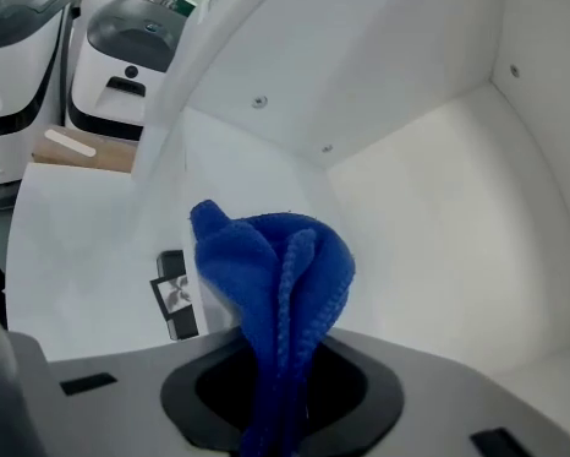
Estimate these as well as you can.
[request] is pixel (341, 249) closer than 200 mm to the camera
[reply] yes
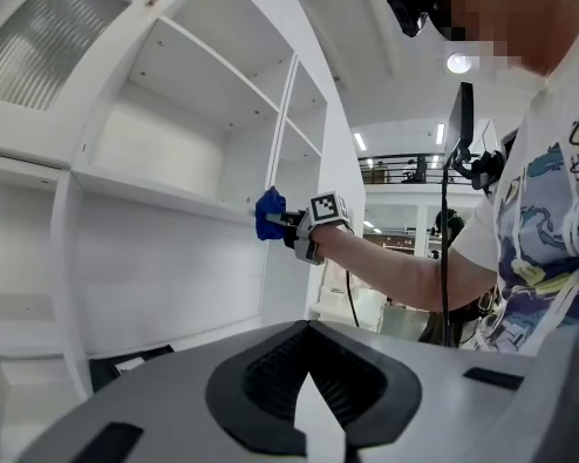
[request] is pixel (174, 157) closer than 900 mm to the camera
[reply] yes
